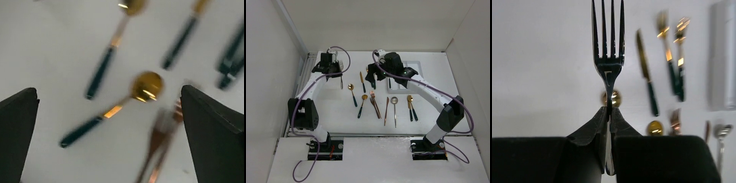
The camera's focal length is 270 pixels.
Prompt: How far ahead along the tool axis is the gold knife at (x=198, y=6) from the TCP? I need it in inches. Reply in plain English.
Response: 8.3 in forward.

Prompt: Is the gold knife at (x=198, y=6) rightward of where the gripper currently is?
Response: Yes

